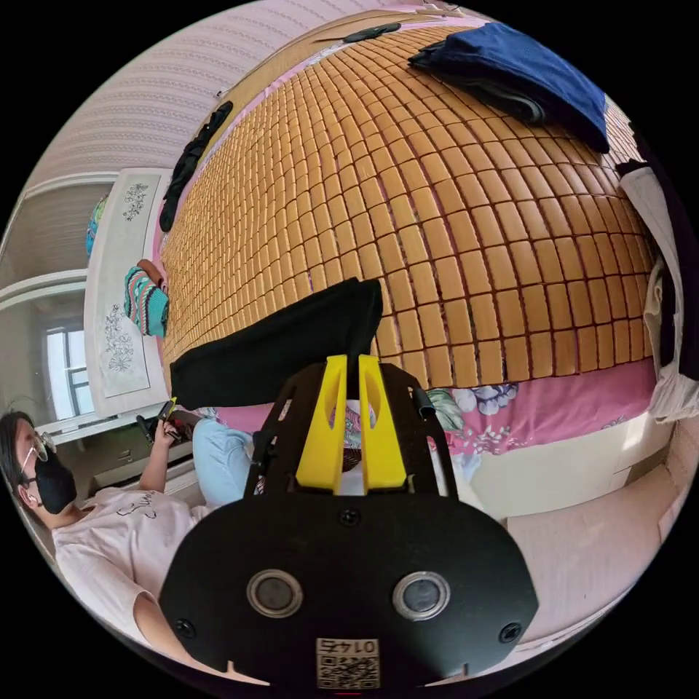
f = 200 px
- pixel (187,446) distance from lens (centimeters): 205.6
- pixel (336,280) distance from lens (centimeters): 19.9
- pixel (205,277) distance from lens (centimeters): 38.0
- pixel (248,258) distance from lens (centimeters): 27.7
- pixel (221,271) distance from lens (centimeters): 33.5
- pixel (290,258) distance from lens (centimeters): 22.7
